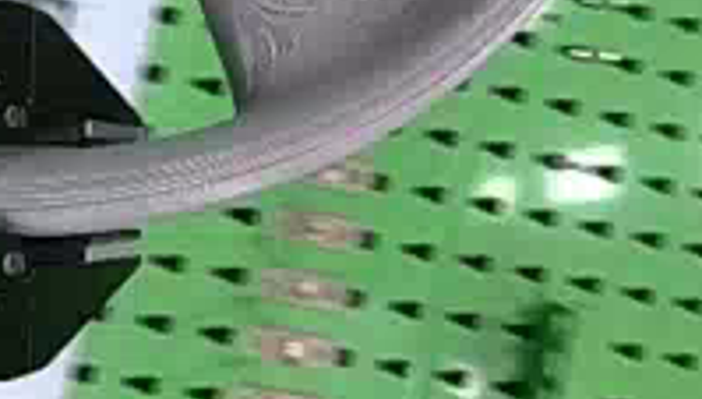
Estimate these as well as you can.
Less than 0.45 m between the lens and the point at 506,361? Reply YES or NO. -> NO
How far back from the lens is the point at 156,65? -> From the lens, the point at 156,65 is about 0.654 m away.
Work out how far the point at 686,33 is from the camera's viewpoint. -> The depth of the point at 686,33 is 0.655 m.
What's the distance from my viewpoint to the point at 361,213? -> The point at 361,213 is at a depth of 0.647 m.
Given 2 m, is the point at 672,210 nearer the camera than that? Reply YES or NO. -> YES
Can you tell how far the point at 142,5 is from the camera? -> The image puts the point at 142,5 at a depth of 0.610 m.
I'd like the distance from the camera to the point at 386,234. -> Seen from the camera, the point at 386,234 lies at a depth of 0.646 m.
